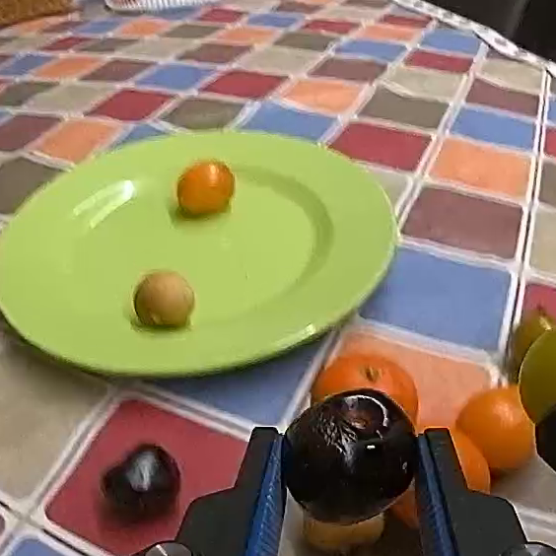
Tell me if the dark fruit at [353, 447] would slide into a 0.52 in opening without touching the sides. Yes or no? no
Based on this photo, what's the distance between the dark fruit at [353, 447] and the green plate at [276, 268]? 8.2 in
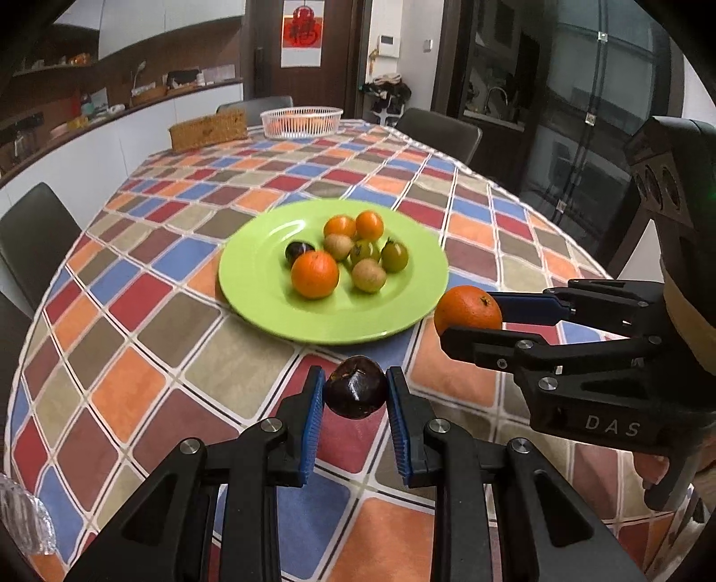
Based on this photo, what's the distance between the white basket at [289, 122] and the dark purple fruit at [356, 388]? 31.3 in
